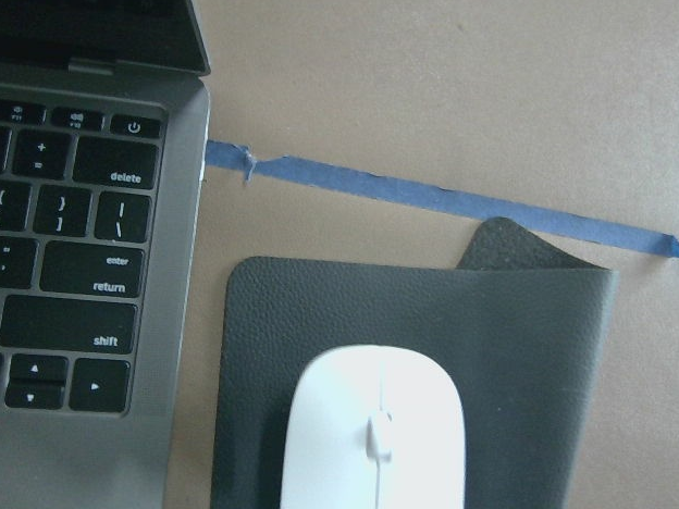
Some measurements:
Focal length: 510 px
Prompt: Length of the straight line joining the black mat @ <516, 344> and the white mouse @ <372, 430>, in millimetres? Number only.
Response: 80

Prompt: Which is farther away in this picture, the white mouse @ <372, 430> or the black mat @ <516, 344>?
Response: black mat

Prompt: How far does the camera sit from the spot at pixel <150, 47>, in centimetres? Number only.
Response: 16.4

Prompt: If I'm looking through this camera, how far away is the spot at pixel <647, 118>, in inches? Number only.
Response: 8.7

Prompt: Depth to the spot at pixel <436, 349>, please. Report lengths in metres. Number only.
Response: 0.189

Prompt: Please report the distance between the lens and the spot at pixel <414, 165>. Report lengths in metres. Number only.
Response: 0.201

